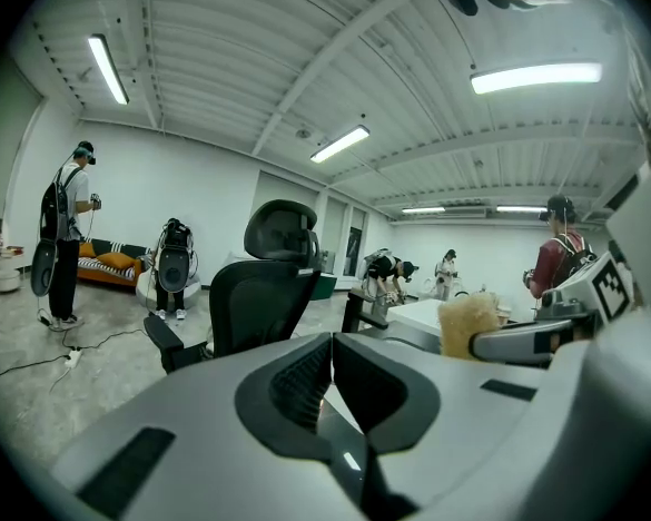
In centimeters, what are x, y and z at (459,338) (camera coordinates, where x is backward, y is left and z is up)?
(-13.4, -13.4, -8.2)

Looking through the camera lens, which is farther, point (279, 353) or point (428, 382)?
point (279, 353)

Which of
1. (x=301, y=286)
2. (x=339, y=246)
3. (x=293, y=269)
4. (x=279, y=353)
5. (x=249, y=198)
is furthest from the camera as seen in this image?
(x=339, y=246)

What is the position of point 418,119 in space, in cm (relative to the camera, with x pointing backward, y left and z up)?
(-151.0, -115.5, 174.4)

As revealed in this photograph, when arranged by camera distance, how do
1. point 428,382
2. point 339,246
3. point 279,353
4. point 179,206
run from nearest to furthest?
point 428,382, point 279,353, point 179,206, point 339,246

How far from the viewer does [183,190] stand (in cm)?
225.4

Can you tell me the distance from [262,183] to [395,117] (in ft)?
8.707

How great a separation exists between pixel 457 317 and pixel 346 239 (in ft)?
14.502

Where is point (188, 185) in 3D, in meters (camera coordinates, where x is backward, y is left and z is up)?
(-2.290, 2.391, 1.273)

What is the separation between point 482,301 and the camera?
0.130 metres

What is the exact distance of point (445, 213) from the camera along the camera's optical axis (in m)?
3.785

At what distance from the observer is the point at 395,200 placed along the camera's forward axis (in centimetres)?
401.2

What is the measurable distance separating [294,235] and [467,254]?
187.22 inches

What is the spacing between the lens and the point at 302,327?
2251 millimetres

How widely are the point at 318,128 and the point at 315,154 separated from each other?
392 mm

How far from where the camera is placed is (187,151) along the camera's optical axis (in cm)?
212.1

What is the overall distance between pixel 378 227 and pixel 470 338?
5051 mm

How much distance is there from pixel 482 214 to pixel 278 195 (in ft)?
15.770

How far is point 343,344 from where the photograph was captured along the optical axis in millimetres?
98

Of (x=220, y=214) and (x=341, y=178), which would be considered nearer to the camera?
(x=220, y=214)

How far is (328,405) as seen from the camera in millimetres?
276

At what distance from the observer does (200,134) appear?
205.2cm

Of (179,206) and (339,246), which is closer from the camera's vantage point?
(179,206)
